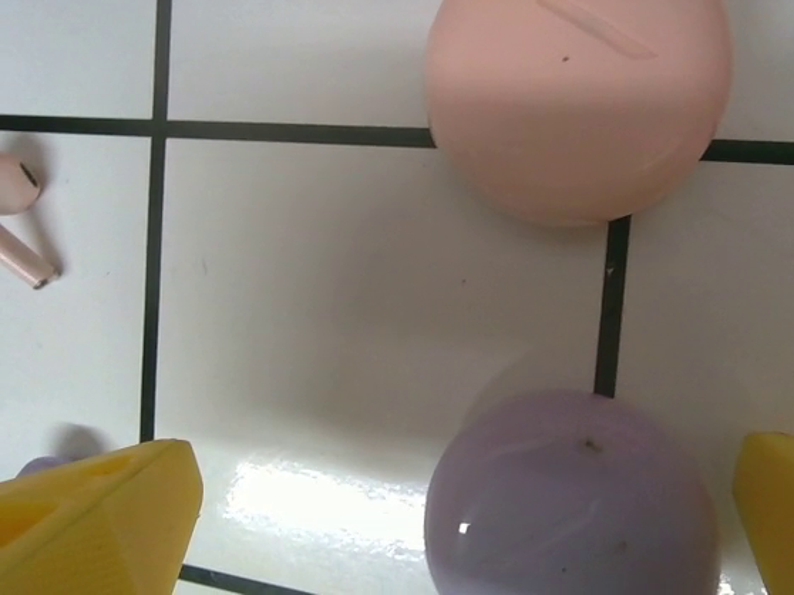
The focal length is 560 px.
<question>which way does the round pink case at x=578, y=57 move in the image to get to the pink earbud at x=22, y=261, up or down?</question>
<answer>down</answer>
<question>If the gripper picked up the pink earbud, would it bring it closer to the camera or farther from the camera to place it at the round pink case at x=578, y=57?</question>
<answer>closer</answer>
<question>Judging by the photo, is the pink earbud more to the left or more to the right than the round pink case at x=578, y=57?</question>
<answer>left</answer>
